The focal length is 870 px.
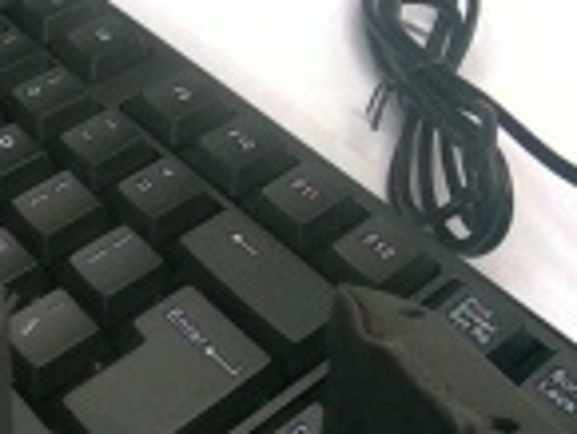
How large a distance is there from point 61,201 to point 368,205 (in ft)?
0.202

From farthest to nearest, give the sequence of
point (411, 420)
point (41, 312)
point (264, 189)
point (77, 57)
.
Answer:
1. point (77, 57)
2. point (264, 189)
3. point (41, 312)
4. point (411, 420)

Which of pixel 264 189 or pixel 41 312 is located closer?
pixel 41 312

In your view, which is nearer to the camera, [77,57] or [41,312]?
[41,312]

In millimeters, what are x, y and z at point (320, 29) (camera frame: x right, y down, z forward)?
(7, -53, 264)

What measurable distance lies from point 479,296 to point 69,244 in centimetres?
7.6

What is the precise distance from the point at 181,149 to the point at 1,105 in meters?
0.042

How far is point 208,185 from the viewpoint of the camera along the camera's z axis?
0.183 metres

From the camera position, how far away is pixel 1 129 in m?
0.183

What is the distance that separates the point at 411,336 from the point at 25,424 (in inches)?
2.83

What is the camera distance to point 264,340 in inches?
6.11

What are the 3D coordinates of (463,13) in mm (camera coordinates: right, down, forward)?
(47, -57, 270)

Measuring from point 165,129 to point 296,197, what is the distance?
0.033 meters

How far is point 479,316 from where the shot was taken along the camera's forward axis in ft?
0.537

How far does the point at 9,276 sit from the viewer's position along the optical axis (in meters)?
0.153

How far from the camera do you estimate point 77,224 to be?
0.164 metres

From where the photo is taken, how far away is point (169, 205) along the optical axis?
6.70 inches

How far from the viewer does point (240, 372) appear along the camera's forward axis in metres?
0.147

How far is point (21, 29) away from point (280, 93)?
0.070m

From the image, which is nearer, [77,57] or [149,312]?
[149,312]

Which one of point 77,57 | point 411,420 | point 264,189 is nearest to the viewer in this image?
point 411,420

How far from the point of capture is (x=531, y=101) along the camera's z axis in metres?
0.255

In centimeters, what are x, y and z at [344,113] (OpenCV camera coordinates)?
(1.3, -2.7, 23.9)
